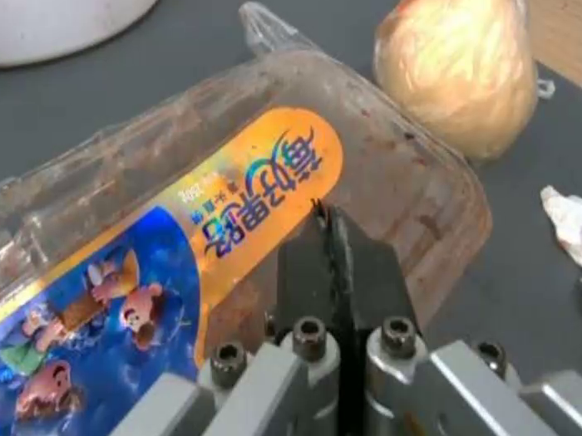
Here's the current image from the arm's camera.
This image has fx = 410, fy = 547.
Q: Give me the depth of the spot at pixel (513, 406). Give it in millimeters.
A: 69
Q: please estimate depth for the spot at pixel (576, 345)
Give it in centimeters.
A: 15.2
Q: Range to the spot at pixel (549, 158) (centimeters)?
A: 21.4
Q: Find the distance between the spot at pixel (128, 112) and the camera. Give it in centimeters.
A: 20.8
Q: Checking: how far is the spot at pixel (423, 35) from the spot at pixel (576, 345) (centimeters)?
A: 12.2
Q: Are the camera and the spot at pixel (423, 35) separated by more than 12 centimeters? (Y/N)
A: Y.
